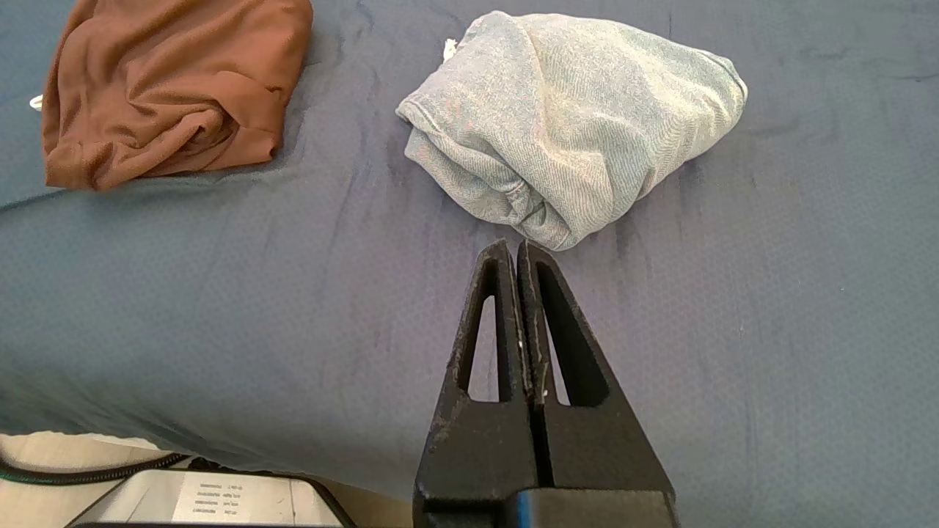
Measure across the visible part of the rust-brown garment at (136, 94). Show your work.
Physical size ≈ 21.6 cm
Opposite edges: (44, 94), (290, 94)
Size in the image = 290 - 44 = 246 px
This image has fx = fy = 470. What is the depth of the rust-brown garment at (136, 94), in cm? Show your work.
Depth = focal length * physical size / size in the image = 470 * 21.6 / 246 = 41.3 cm
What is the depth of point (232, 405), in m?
0.355
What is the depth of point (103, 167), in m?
0.396
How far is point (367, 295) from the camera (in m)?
0.360
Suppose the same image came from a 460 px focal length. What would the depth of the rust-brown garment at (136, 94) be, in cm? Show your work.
Depth = focal length * physical size / size in the image = 460 * 21.6 / 246 = 40.4 cm
